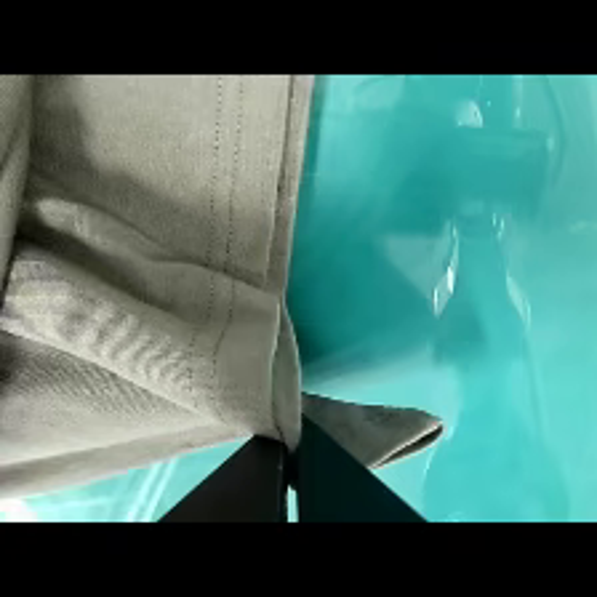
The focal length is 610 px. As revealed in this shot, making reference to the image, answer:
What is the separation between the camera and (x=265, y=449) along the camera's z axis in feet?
0.542

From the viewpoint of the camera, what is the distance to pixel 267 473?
151 mm

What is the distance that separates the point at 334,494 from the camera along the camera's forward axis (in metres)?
0.137
